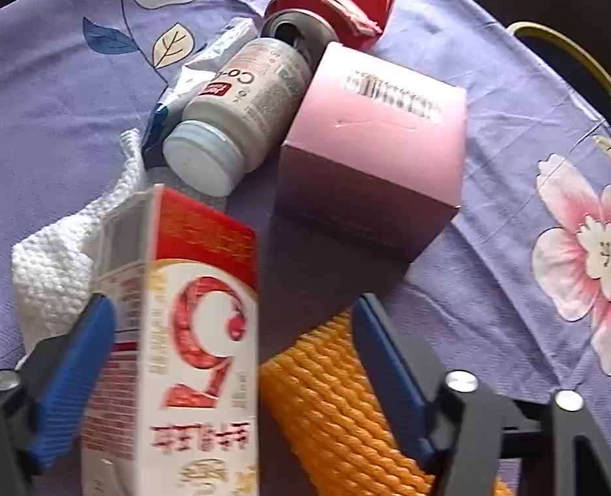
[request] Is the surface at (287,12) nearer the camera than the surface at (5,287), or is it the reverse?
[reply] the surface at (5,287)
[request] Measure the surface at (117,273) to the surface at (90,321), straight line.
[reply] around 3.3 cm
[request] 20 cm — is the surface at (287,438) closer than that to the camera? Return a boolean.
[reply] true
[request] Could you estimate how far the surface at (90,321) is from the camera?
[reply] around 9.2 cm
